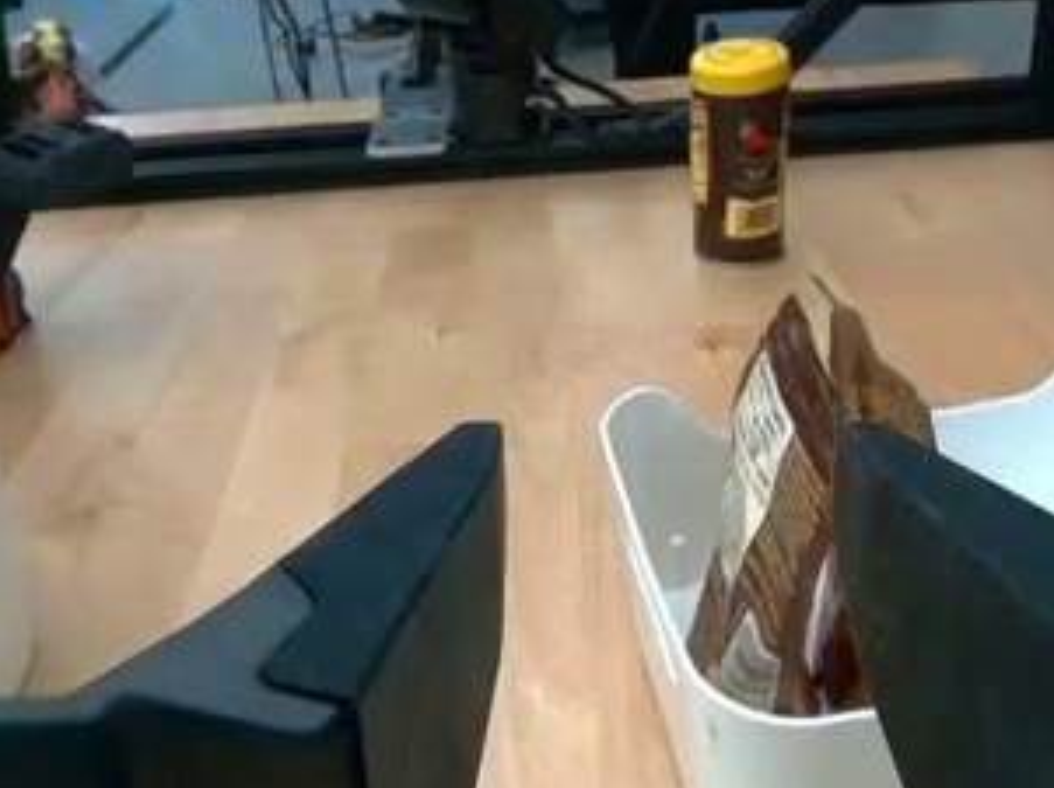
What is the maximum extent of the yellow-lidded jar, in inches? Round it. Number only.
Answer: 4
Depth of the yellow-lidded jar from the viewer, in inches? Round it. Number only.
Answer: 22
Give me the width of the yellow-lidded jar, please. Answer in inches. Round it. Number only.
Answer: 2
